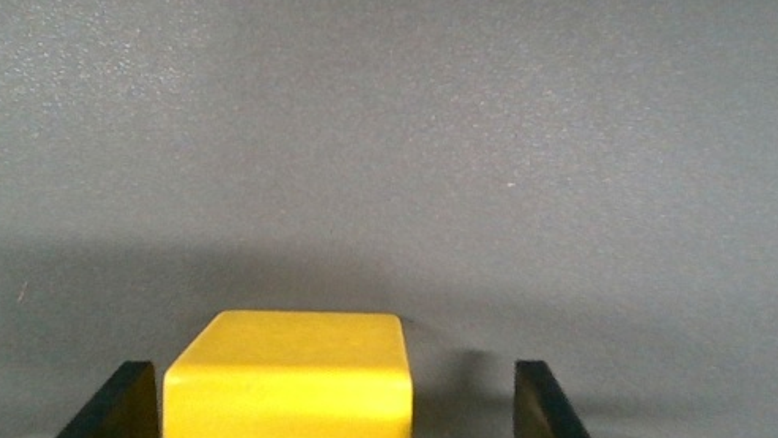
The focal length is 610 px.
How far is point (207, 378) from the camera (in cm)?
11.8
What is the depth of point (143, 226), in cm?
17.2
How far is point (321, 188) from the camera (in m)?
0.172
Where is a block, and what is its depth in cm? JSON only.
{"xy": [287, 405], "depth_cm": 11.7}
